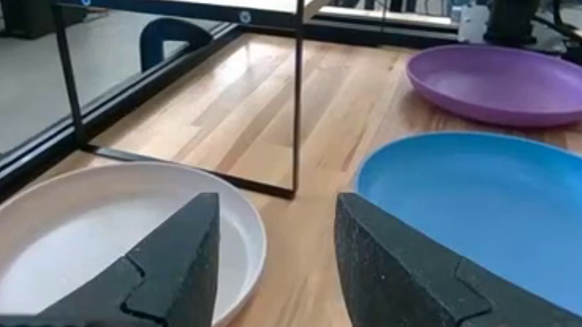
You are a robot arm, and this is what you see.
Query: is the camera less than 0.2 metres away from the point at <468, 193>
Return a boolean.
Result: false
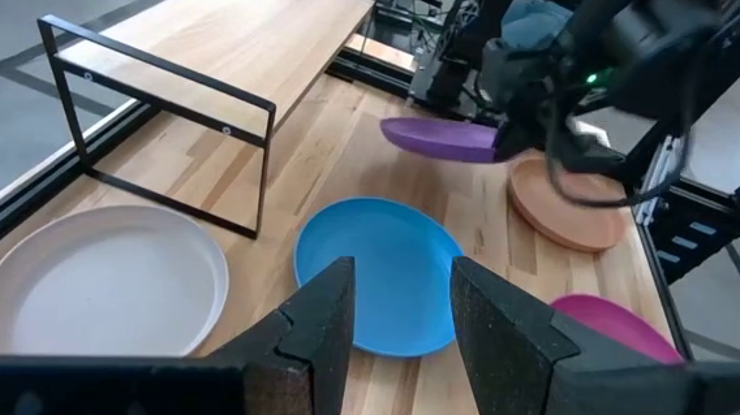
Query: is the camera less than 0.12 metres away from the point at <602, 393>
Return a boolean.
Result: true
